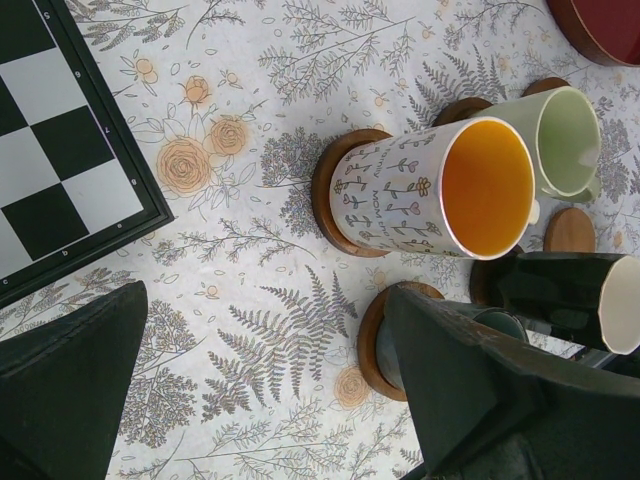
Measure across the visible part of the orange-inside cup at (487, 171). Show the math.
Physical size ≈ 8.5 cm
Endpoints: (487, 118), (487, 258)
Size in pixels = 258 − 118 = 140 px
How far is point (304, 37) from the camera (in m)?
0.344
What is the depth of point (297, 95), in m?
0.344
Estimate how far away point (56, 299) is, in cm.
27.6
